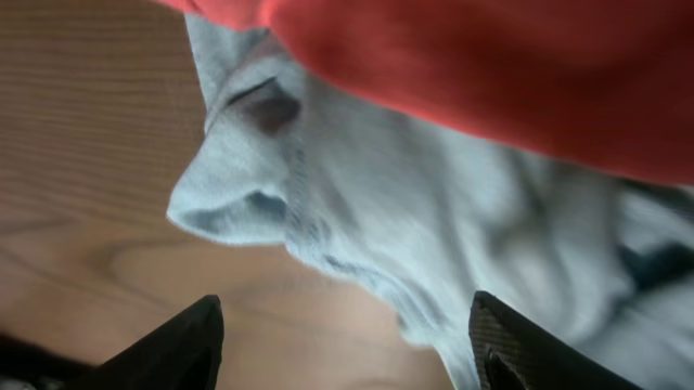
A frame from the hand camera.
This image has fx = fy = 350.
**Give me the range from the camera to the spot at pixel x=283, y=374.**
It's roughly 9.8 inches from the lens.

**In terms of distance from the camera, by what margin does the spot at pixel x=254, y=348 exceed the spot at pixel x=139, y=165?**
Roughly 2.8 inches.

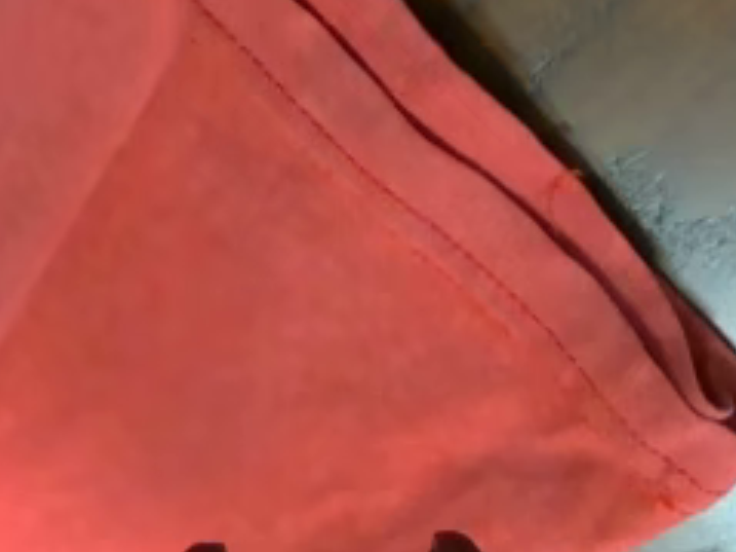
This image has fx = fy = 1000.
**Give me the range from the camera to the spot at pixel x=429, y=69.**
It's roughly 6.4 inches from the lens.

**In terms of distance from the camera, by what margin does the spot at pixel x=715, y=550 exceed the spot at pixel x=521, y=208?**
Roughly 1.0 inches.

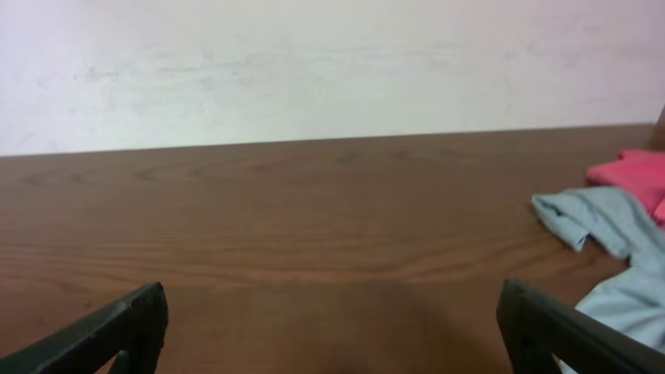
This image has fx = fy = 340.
**Give me the range from the camera to the spot at pixel x=423, y=190.**
It's roughly 17.6 inches from the lens.

**In terms of distance from the camera, by what margin does the spot at pixel x=190, y=82 exceed the spot at pixel x=596, y=206?**
Roughly 8.6 inches.

